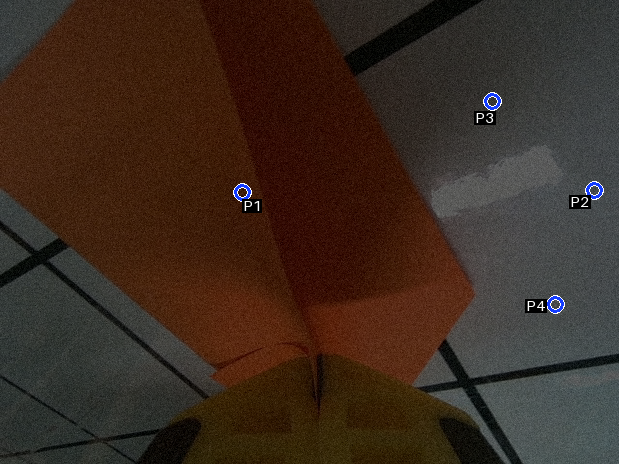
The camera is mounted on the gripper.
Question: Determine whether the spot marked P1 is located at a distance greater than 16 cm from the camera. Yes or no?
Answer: no

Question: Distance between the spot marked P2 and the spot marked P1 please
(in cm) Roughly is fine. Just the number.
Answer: 7

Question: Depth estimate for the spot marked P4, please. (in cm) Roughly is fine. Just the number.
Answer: 9

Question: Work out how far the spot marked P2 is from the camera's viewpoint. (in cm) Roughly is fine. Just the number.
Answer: 8

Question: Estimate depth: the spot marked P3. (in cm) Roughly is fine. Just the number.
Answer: 7

